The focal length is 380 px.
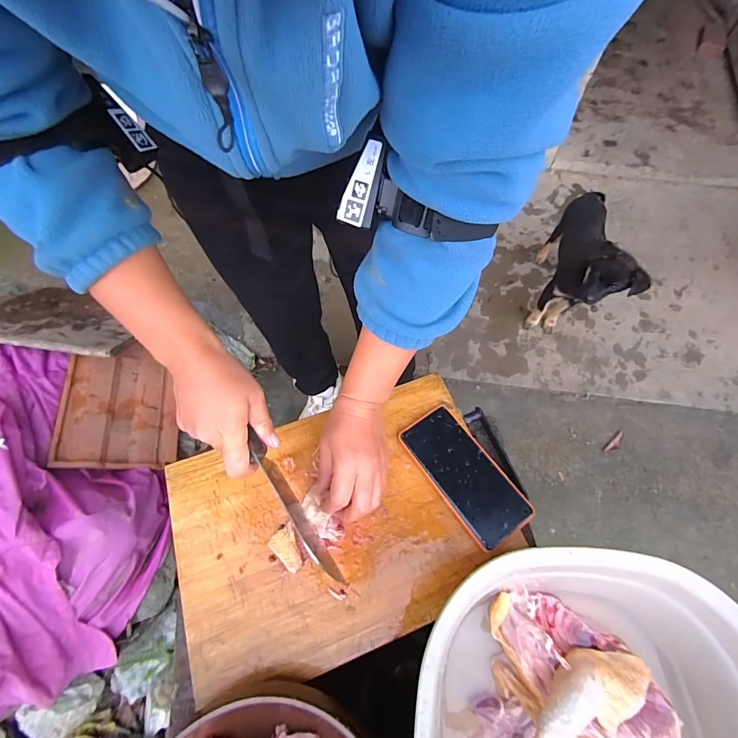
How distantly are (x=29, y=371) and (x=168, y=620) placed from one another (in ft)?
2.095

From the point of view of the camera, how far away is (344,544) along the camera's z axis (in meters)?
0.415

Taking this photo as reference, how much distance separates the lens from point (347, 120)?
8.87 inches

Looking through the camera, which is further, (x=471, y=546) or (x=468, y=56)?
(x=471, y=546)

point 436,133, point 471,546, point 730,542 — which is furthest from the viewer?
point 730,542

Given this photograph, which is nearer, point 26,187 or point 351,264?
point 26,187

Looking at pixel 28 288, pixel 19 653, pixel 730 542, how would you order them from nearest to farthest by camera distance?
pixel 19 653, pixel 730 542, pixel 28 288

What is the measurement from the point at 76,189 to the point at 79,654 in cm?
90.2

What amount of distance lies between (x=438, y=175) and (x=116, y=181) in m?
0.251

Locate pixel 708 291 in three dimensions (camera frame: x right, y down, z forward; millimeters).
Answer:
(1164, -265, 1311)

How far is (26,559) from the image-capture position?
0.670 m

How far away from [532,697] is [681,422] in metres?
1.083

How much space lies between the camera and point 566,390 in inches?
45.19

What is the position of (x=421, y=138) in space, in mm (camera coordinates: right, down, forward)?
(31, -134, 222)

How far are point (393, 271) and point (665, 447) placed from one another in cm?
115.4

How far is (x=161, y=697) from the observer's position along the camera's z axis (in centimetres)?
78.9

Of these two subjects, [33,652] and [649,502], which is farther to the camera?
[649,502]

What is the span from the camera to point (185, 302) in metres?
0.338

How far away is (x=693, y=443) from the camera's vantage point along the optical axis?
107.8cm

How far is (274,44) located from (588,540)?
3.755ft

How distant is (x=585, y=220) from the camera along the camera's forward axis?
105.9 centimetres

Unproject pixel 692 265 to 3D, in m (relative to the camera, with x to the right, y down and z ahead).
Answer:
(1.166, -0.373, 1.377)

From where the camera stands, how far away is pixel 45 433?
819 mm
